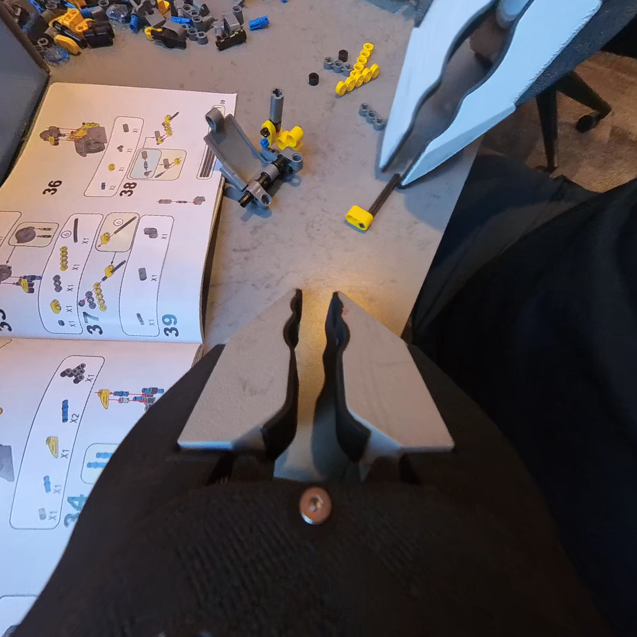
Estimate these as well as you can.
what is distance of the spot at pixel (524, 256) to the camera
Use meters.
About 0.209 meters
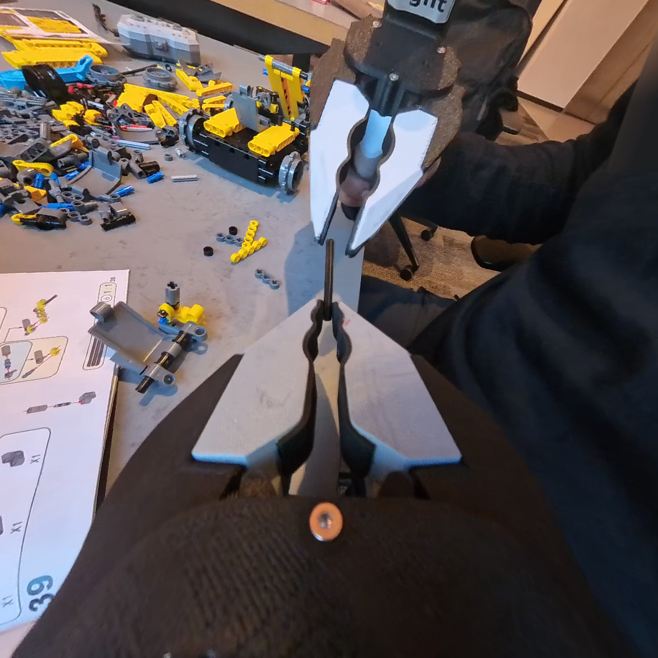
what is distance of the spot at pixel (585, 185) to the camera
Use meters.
About 0.209 meters
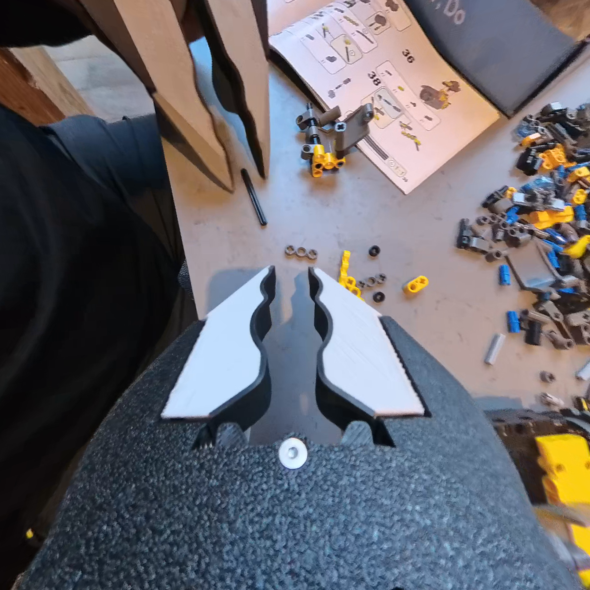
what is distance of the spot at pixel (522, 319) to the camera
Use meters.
About 0.175 meters
